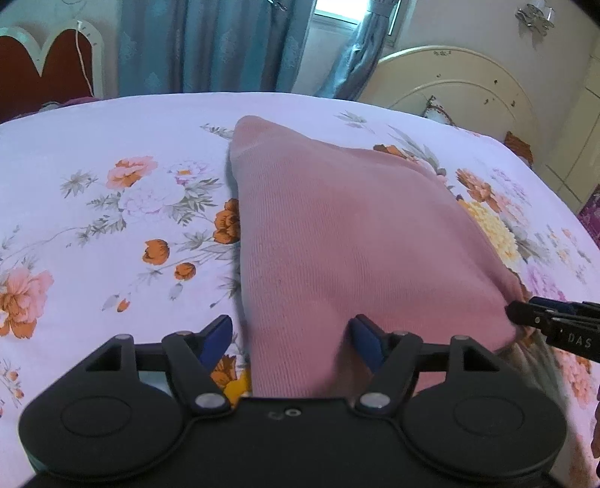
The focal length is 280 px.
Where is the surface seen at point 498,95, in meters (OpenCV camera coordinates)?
(1.307, -1.034, 1.204)

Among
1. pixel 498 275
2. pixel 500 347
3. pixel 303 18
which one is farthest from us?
pixel 303 18

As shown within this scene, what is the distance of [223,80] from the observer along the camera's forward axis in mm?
1038

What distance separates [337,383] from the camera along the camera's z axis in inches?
5.10

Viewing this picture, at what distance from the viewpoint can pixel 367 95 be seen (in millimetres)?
1224

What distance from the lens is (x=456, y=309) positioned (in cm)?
17.5

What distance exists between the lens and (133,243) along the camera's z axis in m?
0.186

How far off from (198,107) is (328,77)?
1.060m

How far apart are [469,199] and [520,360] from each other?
10.39 inches

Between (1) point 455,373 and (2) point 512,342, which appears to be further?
(2) point 512,342

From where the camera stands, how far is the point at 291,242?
0.165 meters

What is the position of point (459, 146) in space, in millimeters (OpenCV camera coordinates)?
(362, -241, 503)

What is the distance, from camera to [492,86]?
1164 mm

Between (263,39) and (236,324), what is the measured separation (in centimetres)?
121.8

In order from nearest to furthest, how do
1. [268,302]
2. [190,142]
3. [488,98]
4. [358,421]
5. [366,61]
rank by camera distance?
[358,421], [268,302], [190,142], [366,61], [488,98]

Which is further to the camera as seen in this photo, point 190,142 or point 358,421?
point 190,142

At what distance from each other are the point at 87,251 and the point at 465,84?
1.821 m

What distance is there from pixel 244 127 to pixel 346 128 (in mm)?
200

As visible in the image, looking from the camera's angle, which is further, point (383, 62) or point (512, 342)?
point (383, 62)

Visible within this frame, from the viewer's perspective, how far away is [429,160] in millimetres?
404

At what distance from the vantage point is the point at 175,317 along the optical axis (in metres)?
0.154

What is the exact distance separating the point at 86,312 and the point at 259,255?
121 mm

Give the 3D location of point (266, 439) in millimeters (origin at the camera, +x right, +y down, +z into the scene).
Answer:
(-6, 38, 49)
